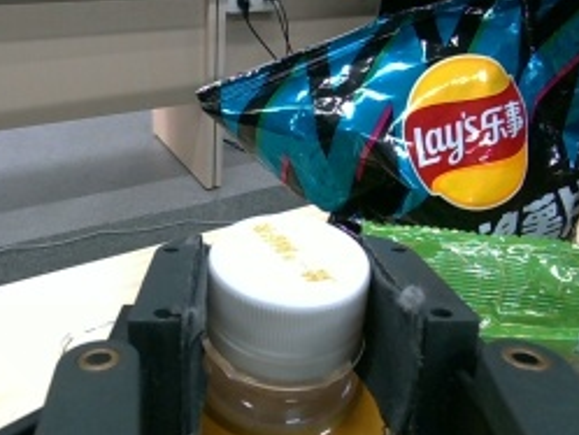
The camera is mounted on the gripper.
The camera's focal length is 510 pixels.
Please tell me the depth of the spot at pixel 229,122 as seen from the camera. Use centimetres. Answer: 19.8 centimetres
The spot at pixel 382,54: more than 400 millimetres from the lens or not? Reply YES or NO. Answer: NO
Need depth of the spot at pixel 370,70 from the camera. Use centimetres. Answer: 19.4 centimetres
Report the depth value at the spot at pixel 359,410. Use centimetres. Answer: 8.8 centimetres
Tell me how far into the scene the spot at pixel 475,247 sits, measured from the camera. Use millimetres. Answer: 166 millimetres
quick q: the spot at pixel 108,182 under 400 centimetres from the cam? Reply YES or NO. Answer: YES
